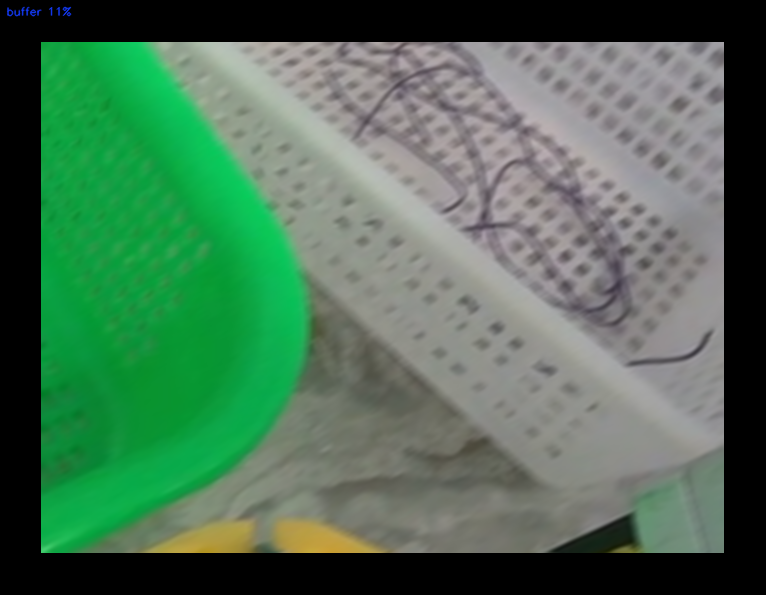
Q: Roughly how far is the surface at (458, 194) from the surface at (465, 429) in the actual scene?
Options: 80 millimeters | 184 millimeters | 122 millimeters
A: 122 millimeters
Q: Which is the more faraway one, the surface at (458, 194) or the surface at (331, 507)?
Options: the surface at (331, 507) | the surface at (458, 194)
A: the surface at (458, 194)
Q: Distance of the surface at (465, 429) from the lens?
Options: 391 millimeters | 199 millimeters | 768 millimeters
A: 391 millimeters
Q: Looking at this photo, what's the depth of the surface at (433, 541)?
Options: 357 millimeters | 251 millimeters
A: 357 millimeters
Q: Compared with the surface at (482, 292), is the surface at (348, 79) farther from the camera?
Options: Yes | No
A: Yes
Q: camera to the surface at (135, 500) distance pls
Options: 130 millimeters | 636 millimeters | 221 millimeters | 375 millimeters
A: 221 millimeters
